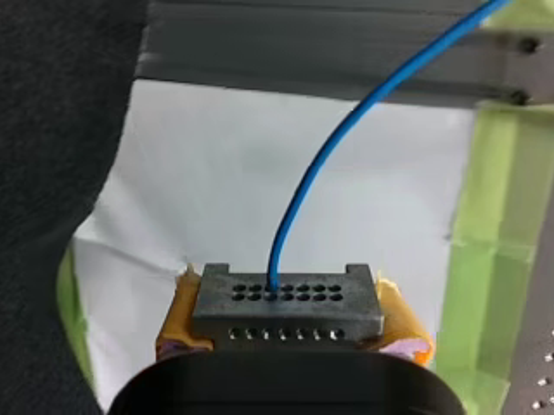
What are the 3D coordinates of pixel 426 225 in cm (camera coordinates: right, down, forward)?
(10.3, 1.3, 35.7)

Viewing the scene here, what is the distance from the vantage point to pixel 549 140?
0.307 m

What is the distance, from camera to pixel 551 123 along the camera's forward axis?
0.997 feet

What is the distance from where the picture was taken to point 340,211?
15.23 inches

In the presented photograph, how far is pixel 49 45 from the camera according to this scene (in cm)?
37.8

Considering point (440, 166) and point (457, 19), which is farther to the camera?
point (440, 166)

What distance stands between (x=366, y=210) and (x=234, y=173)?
0.114m

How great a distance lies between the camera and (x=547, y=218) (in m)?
0.320

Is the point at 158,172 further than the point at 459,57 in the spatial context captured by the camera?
Yes

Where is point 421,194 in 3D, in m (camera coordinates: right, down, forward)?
(0.098, -0.009, 0.353)

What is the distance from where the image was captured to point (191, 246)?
0.471 meters

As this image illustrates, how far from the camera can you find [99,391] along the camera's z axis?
610 millimetres

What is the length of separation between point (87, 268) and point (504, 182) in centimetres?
41.3

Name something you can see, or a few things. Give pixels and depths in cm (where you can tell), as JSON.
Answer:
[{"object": "white sheet", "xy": [257, 173], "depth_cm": 41.2}, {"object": "blue cable", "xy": [326, 147]}, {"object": "dark connector", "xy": [288, 303]}]

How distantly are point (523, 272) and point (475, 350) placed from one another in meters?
0.069

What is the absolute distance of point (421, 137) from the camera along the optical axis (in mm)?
342

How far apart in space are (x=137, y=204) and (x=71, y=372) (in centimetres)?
23.9

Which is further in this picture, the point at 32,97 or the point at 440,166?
the point at 32,97
